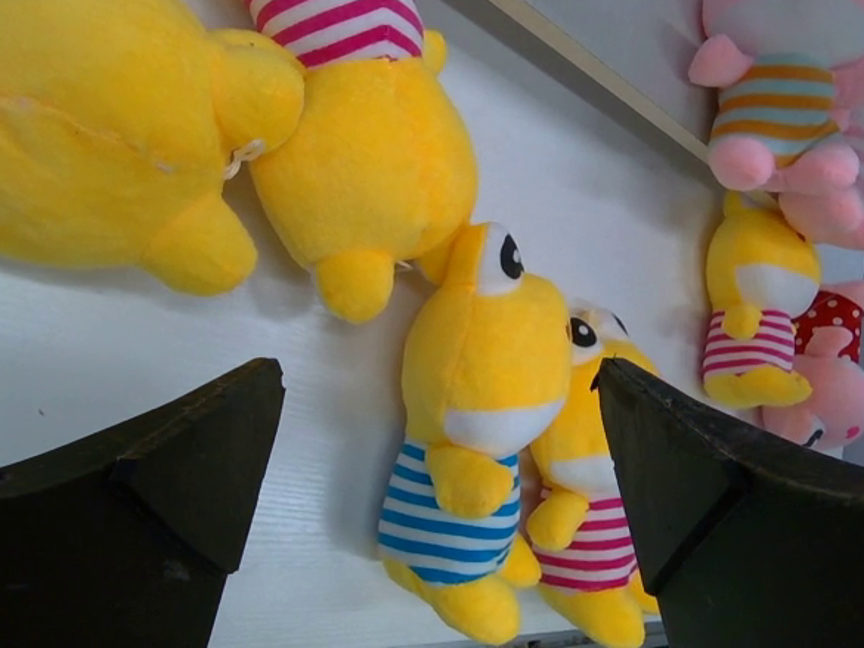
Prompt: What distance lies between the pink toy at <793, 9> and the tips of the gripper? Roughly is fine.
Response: Approximately 37cm.

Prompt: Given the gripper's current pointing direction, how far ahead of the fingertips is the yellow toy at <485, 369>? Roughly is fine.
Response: Roughly 6cm.

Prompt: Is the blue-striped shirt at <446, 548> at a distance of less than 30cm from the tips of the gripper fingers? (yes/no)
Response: Yes.

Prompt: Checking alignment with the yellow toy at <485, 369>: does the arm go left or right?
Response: I'm going with right.

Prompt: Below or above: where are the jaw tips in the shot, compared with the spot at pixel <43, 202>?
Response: The jaw tips appear below the spot at pixel <43, 202> in the shot.

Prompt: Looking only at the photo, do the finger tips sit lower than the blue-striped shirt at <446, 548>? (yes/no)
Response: No.

